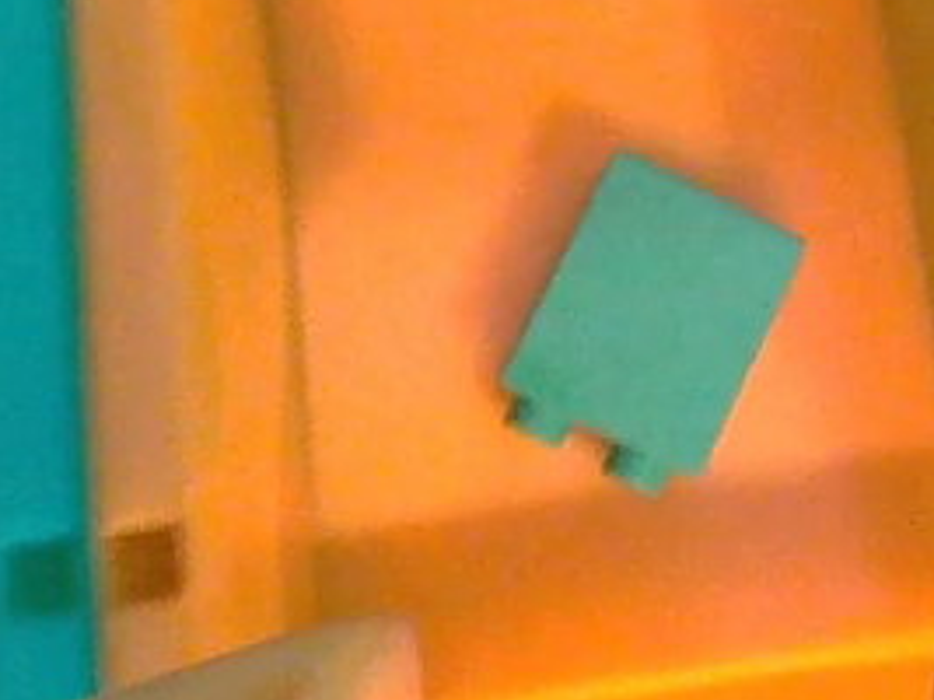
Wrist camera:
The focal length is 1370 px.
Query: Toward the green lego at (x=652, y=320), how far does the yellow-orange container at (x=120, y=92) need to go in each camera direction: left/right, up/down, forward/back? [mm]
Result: 52 millimeters to the right / 28 millimeters down / 63 millimeters forward
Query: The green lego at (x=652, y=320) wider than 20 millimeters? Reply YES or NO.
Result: YES
